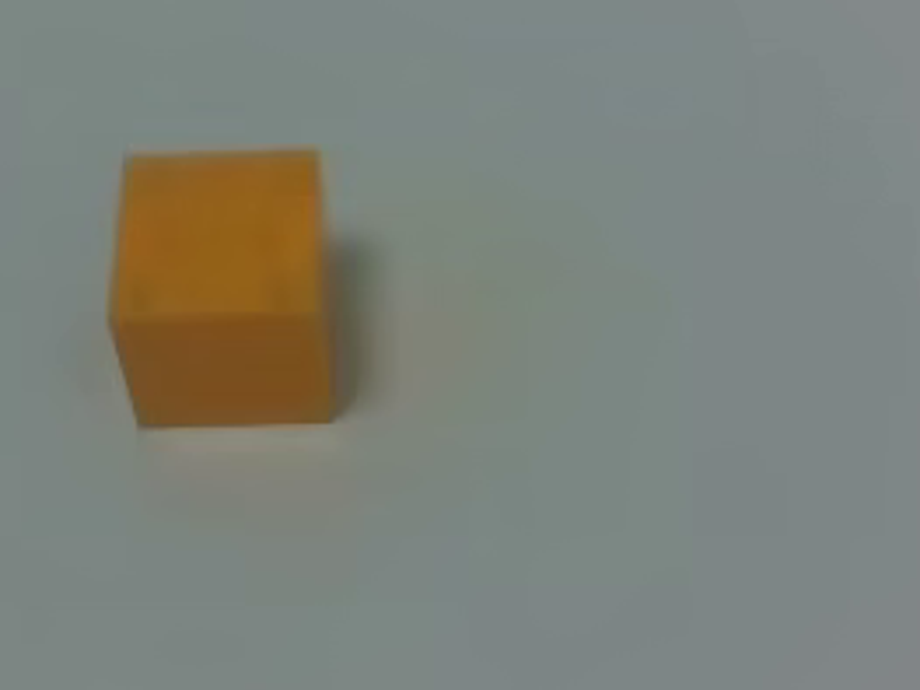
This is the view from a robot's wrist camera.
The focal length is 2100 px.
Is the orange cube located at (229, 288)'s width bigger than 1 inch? Yep.
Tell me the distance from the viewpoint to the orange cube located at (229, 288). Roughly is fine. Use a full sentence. The depth of the orange cube located at (229, 288) is 16 inches.
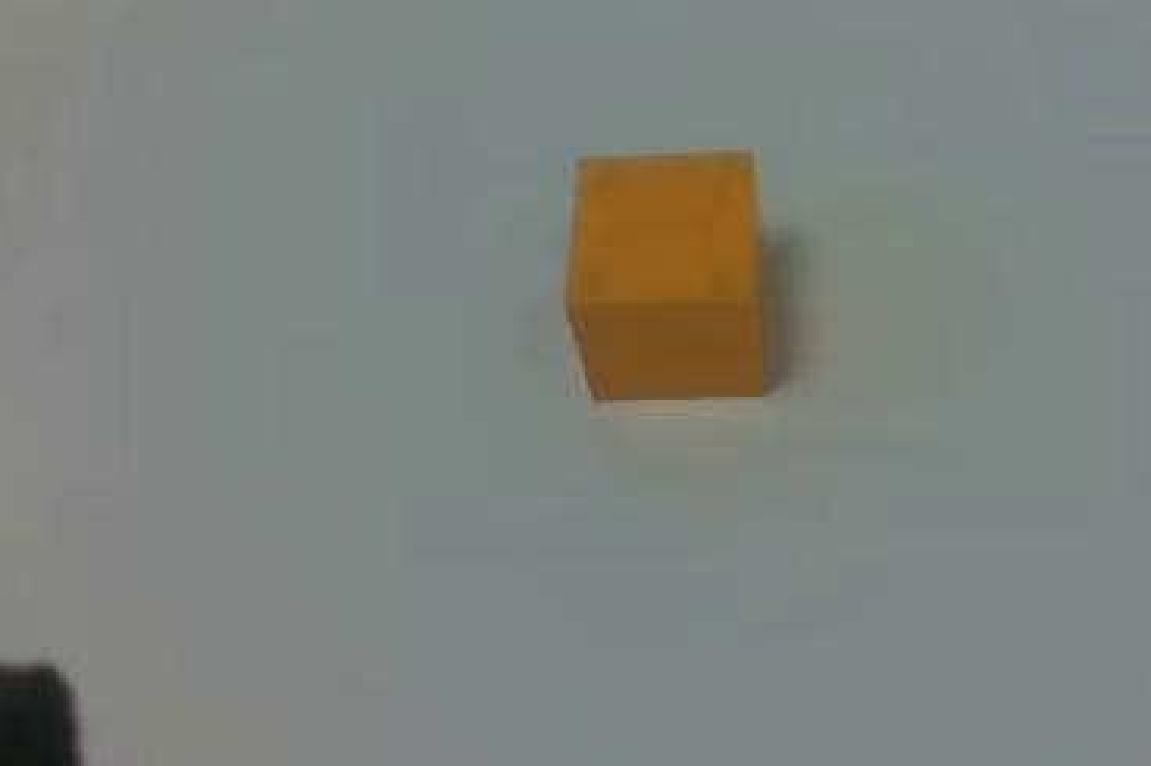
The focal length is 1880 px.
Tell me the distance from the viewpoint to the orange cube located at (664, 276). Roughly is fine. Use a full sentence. The depth of the orange cube located at (664, 276) is 16 inches.
